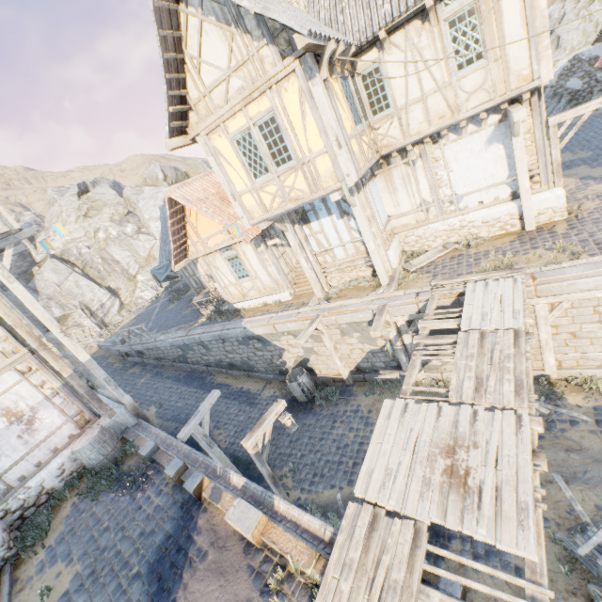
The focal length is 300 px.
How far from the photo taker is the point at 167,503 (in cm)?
695

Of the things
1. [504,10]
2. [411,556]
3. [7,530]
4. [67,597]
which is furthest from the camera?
[7,530]

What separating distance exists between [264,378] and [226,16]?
13.1 meters

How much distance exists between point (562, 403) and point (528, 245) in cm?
459

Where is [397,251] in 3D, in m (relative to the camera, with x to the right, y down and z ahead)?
(3.64, -1.86, 11.35)

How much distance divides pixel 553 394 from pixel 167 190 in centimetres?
1448

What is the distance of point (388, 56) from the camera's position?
8625 millimetres

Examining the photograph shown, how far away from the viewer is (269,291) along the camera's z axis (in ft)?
46.8

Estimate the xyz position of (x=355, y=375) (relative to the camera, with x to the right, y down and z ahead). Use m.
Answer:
(2.18, 3.01, 12.12)

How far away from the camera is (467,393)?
5590 millimetres

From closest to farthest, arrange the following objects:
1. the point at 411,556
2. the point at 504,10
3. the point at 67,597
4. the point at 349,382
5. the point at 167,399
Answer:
the point at 411,556 < the point at 67,597 < the point at 504,10 < the point at 349,382 < the point at 167,399

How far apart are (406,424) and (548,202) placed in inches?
343

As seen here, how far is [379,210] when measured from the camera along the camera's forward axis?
36.3ft

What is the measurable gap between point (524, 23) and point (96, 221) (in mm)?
46944

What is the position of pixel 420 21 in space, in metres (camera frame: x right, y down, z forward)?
(3.17, -7.40, 7.96)

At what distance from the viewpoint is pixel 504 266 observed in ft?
28.3

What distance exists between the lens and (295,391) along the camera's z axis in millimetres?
12359

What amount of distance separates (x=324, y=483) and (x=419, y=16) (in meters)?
13.4

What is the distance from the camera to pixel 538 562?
3514 mm

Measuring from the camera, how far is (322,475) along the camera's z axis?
31.1 feet

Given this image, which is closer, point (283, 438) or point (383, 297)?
point (383, 297)

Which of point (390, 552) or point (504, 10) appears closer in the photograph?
point (390, 552)
